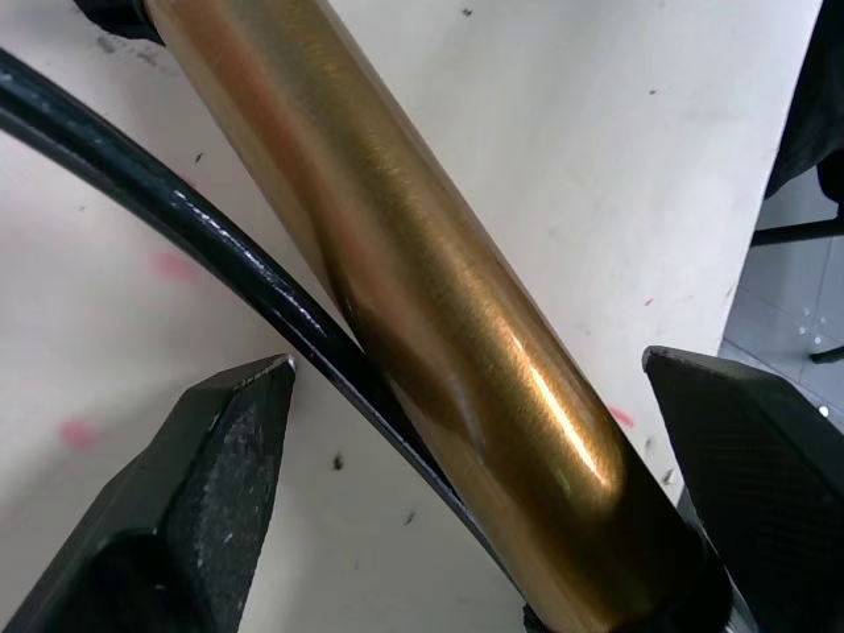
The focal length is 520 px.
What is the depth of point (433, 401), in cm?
8.0
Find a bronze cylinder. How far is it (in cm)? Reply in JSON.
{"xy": [587, 534], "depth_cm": 7.5}
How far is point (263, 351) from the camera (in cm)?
9.7
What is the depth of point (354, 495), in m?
0.10
